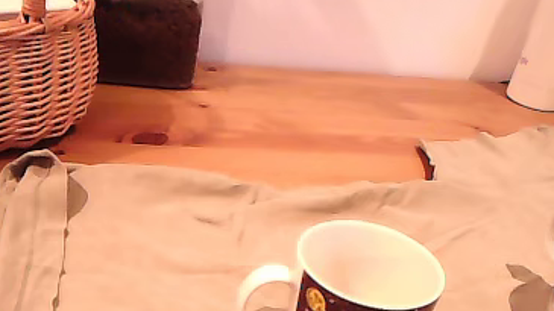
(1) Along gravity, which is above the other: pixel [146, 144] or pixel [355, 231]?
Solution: Pixel [355, 231].
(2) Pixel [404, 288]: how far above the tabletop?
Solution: 5.4 cm.
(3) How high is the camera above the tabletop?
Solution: 29.2 cm.
